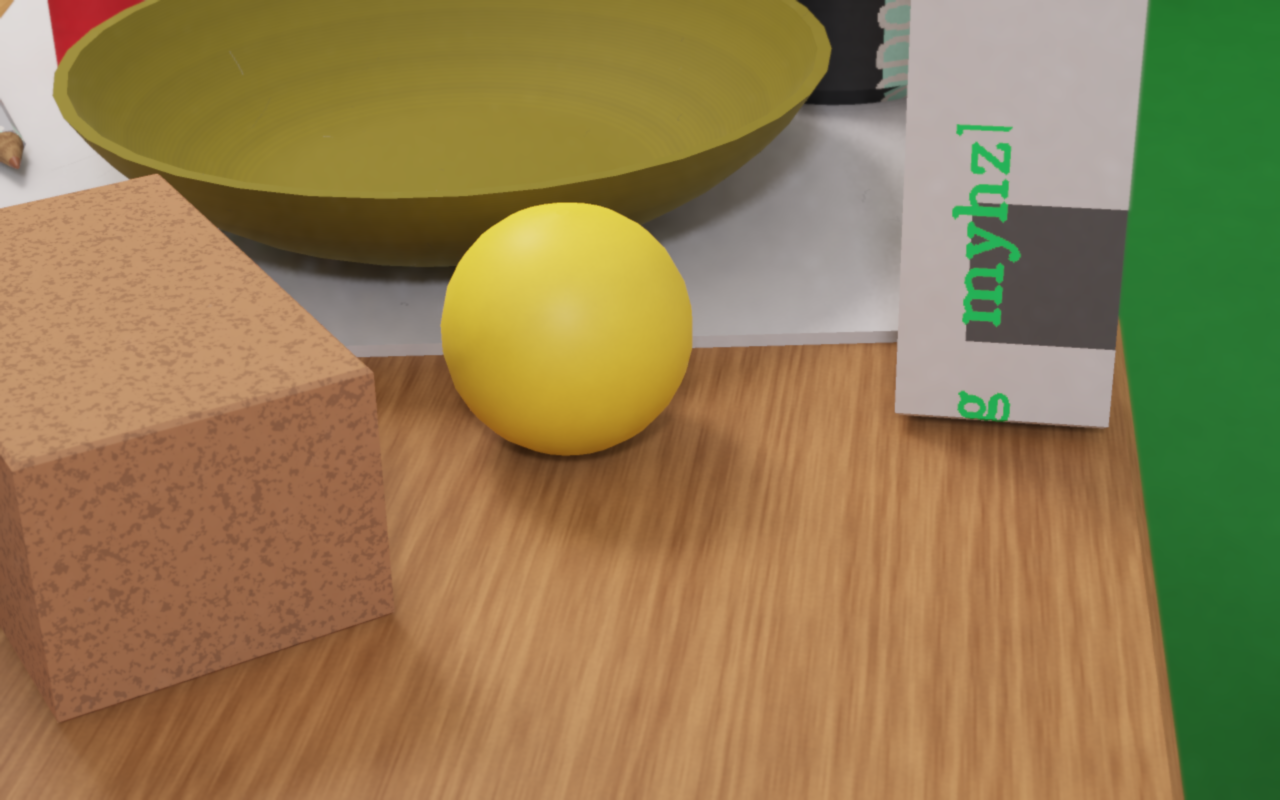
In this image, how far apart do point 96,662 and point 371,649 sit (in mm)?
42

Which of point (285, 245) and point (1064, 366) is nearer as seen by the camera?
point (1064, 366)

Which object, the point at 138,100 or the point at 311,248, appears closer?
the point at 311,248

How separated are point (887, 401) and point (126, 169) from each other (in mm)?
156

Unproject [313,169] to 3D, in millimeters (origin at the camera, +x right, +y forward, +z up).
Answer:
(-74, 491, 52)

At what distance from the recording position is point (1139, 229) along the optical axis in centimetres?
234.6

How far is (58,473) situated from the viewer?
30.0cm

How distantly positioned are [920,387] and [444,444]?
8.6 cm

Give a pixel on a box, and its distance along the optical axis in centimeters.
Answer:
[171,453], 30.8 centimeters

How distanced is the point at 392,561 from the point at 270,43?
20.9cm

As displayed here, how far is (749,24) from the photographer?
0.505m

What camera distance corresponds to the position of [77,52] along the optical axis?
47.5cm

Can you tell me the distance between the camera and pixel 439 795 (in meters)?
0.301

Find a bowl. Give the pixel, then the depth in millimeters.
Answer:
[434, 110], 523 millimeters

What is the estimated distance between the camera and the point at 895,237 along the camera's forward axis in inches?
18.13

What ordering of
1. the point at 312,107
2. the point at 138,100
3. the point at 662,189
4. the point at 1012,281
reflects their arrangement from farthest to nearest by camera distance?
the point at 312,107, the point at 138,100, the point at 662,189, the point at 1012,281

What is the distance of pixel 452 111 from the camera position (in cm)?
52.3

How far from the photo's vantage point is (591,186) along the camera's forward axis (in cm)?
40.6

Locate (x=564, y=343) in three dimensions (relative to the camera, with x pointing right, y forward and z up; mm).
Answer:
(-13, 358, 9)
